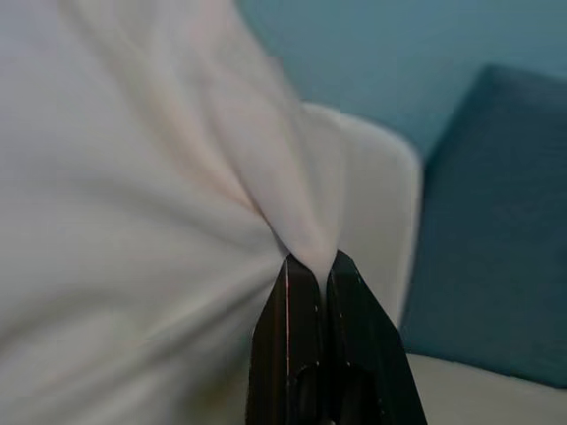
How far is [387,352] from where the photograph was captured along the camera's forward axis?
6.9cm

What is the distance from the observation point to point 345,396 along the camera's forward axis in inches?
2.70

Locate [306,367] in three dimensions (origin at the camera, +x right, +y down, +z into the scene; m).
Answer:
(0.004, 0.031, 0.069)

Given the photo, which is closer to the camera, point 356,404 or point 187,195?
point 356,404

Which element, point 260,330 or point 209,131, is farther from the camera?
point 209,131

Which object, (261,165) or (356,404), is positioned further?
(261,165)

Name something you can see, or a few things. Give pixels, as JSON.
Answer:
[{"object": "white chair", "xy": [376, 204]}]

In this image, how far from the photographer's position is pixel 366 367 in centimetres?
6.6

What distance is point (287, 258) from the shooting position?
0.304 ft

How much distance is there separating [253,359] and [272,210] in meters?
0.040

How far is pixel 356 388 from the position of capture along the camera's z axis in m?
0.067

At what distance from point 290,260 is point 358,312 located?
0.022 metres

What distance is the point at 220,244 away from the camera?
4.09 inches

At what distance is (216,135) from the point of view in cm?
11.1

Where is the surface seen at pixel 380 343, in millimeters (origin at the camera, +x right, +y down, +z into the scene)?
(19, 27, 71)

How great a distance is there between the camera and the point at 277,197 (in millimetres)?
98

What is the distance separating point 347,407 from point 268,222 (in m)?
0.053
